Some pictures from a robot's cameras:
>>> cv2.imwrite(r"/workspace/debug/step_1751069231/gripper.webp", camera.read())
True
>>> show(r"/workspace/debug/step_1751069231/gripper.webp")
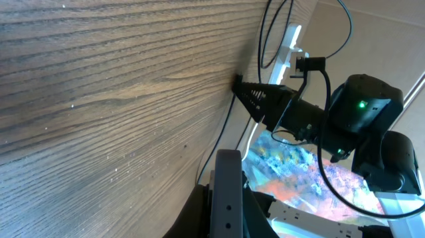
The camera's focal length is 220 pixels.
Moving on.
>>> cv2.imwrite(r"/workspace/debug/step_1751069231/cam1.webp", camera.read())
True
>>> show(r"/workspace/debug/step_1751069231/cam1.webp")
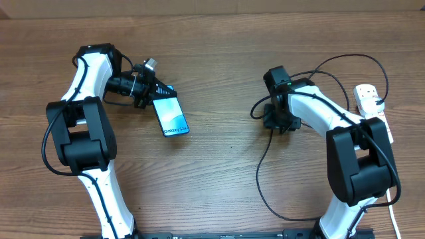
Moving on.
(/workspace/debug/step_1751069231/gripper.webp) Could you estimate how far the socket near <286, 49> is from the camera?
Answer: Around 585 millimeters.
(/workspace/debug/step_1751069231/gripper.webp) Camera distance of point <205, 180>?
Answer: Around 515 millimeters.
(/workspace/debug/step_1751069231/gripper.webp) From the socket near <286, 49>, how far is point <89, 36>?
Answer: Around 551 millimeters.
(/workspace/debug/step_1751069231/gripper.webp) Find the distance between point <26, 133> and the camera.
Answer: Around 121 millimeters.
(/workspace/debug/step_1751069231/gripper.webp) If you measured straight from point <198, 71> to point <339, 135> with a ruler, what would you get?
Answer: Around 223 millimeters.
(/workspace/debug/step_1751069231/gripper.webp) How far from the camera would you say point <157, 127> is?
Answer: Around 235 millimeters.
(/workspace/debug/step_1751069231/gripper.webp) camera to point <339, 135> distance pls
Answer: Around 312 millimeters.
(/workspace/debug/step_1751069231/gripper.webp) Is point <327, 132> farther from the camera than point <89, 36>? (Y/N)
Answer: Y.
